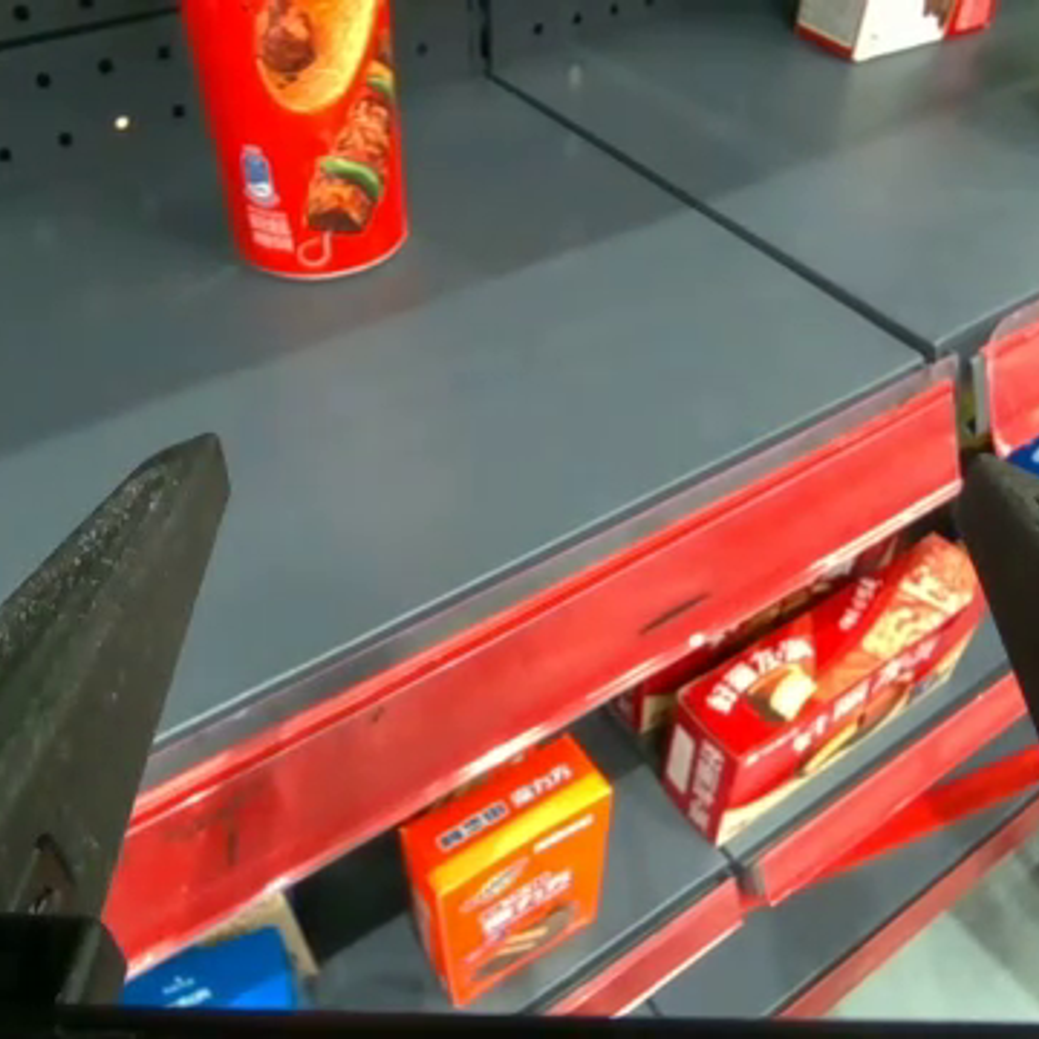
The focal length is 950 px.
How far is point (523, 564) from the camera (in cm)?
26.0
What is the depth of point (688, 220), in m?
0.38
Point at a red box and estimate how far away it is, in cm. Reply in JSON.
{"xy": [847, 662], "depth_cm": 62.1}
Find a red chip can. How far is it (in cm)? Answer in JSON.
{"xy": [295, 56], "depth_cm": 29.3}
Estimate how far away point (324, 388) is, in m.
0.31
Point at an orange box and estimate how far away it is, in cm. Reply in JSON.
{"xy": [506, 847], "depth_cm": 47.1}
